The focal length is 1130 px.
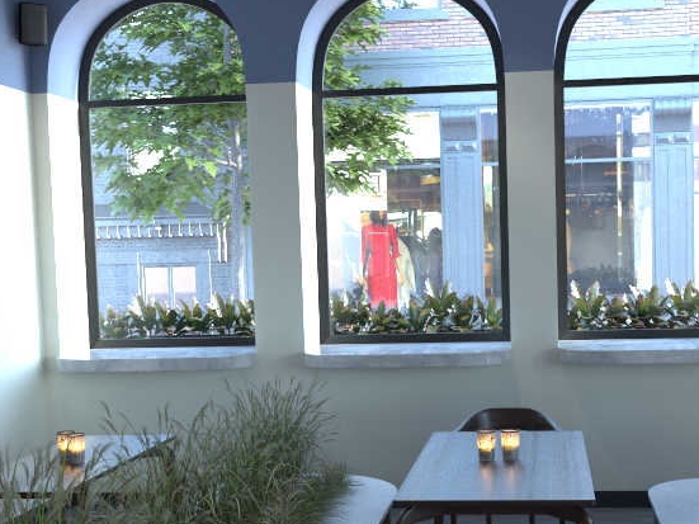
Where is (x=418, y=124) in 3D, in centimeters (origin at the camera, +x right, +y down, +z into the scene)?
(46, -90, 747)

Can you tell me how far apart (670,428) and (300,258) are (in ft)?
8.28

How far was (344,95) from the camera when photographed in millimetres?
7530

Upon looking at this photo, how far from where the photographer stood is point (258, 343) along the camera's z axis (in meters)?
7.17

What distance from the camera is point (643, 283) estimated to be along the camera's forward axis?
7.23 m

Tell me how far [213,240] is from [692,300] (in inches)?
126

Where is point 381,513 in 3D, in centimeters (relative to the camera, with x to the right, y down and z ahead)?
(14, 110, 488)

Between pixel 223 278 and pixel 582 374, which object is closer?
pixel 582 374

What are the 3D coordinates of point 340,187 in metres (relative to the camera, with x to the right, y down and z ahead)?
(-0.06, -0.50, 7.57)

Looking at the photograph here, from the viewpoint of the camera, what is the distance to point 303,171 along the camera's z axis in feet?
23.8

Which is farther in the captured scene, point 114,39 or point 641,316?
point 114,39

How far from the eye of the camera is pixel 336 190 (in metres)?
7.57

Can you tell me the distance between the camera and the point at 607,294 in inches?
286

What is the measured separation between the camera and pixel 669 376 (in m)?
6.72

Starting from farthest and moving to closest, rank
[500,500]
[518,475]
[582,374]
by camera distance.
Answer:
[582,374] > [518,475] > [500,500]

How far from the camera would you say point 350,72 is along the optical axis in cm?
754

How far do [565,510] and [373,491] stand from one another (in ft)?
5.33

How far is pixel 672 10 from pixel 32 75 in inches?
162

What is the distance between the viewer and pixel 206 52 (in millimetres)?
7712

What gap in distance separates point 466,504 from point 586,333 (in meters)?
3.66

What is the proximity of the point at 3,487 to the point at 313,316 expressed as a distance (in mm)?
4816

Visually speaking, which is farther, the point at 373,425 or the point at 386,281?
the point at 386,281

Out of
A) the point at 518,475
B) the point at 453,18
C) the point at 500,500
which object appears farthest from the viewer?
the point at 453,18
